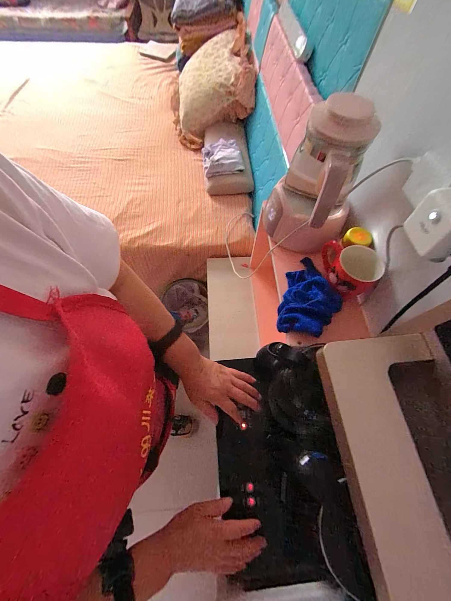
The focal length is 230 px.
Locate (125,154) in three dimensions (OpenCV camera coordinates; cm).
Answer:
(-49.7, -73.2, 117.0)

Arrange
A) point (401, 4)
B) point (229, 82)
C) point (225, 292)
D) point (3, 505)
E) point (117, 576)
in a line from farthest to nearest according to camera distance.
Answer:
1. point (229, 82)
2. point (225, 292)
3. point (401, 4)
4. point (117, 576)
5. point (3, 505)

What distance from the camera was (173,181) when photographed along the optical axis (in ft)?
3.613

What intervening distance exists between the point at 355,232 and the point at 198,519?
56.4cm

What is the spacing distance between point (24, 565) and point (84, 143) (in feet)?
5.219

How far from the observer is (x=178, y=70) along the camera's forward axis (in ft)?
5.244

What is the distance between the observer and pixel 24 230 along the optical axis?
17.7 cm

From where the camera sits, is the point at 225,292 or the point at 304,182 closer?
the point at 304,182

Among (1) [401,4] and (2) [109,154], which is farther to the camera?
(2) [109,154]

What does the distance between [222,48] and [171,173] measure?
684 mm

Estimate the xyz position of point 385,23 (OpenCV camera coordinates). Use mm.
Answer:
(292, -505, 423)

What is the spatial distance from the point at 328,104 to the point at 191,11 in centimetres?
177.3

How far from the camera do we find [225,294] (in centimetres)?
87.6

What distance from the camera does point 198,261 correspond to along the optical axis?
0.977 meters

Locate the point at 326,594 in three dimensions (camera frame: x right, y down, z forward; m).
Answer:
(0.143, 0.416, 0.329)

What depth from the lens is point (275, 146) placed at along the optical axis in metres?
0.824

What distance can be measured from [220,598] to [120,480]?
27.8cm

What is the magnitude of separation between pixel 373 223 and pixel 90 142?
1.417 metres

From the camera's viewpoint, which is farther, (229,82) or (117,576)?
(229,82)

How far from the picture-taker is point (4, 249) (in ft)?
0.543

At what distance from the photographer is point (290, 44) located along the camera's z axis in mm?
764

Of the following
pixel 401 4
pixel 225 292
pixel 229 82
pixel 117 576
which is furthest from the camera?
pixel 229 82

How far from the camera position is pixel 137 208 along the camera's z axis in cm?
100.0
